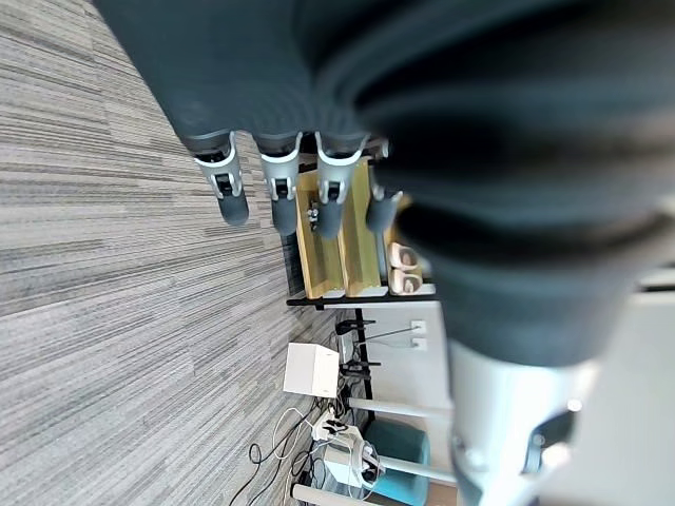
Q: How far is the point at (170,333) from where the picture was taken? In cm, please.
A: 84.2 cm
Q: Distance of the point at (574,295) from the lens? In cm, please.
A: 6.1 cm
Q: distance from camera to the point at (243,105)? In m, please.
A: 0.077 m
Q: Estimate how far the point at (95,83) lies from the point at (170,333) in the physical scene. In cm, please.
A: 58.4 cm
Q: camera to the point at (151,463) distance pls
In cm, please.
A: 77.6 cm
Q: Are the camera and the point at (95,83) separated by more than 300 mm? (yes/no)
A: yes
